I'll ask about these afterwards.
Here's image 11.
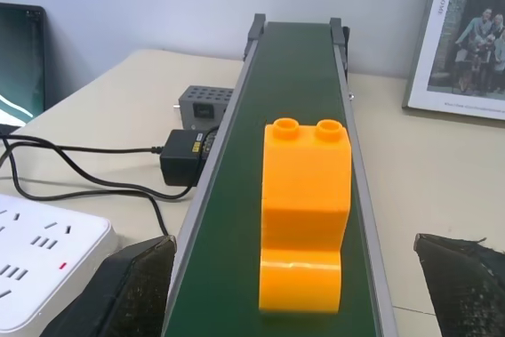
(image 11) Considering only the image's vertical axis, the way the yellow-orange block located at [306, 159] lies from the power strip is up.
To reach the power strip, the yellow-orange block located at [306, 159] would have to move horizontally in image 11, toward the left.
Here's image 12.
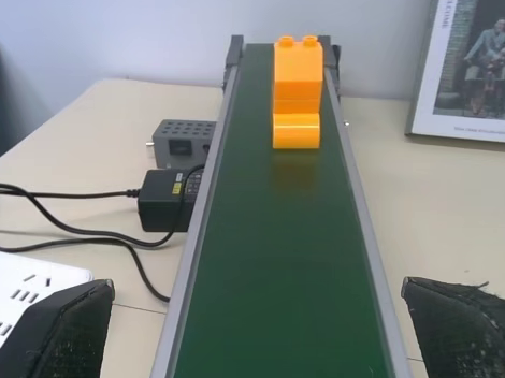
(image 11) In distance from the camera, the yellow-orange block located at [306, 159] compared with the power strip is closer.
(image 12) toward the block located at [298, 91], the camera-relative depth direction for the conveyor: farther
